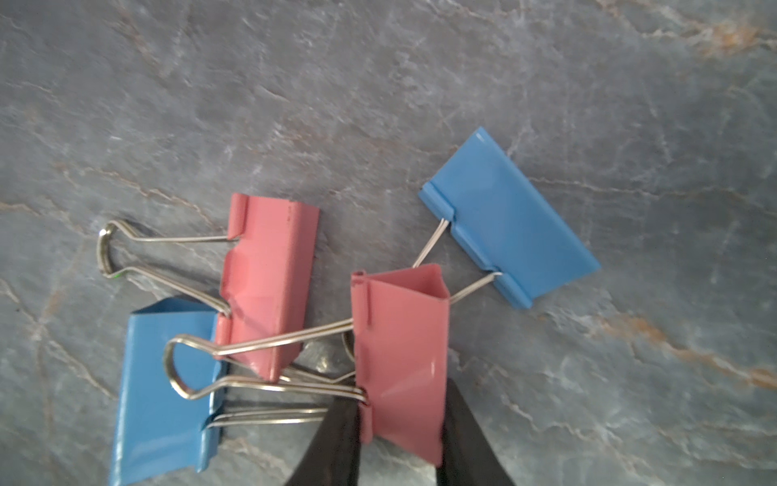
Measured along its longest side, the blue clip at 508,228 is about 0.049 m.
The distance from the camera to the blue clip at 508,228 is 0.083 m.
